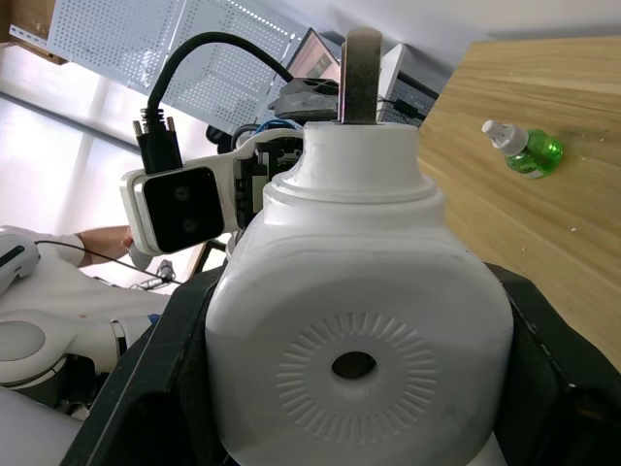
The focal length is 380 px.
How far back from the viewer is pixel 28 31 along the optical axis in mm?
1457

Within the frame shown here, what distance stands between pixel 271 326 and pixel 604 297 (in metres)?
0.360

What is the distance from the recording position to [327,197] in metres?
0.068

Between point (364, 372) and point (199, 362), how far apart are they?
31 millimetres

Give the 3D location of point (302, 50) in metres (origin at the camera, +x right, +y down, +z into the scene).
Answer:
(-0.026, -0.598, 1.227)

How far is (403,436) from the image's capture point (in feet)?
0.242

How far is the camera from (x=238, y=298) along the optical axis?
64 millimetres

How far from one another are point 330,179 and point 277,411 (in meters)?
0.045

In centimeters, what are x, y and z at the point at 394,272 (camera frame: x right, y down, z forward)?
(1.4, 0.6, 6.3)

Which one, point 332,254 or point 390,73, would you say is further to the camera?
point 390,73

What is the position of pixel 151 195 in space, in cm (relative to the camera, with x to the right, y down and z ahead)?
(-7.9, -1.9, 18.8)

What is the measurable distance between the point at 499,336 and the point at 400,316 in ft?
0.059

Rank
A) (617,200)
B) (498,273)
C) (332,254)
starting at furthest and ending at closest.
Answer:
(617,200)
(498,273)
(332,254)

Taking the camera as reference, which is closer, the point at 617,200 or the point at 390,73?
the point at 617,200

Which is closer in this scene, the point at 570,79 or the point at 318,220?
the point at 318,220

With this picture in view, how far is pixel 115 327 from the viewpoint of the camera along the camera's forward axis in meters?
0.335

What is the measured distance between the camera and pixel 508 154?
401mm

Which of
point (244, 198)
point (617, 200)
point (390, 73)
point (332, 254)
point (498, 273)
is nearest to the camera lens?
point (332, 254)

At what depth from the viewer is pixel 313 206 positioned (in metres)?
0.069

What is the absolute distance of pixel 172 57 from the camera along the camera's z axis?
20.2cm

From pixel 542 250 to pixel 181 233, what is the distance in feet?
1.156

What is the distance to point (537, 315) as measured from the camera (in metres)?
0.069
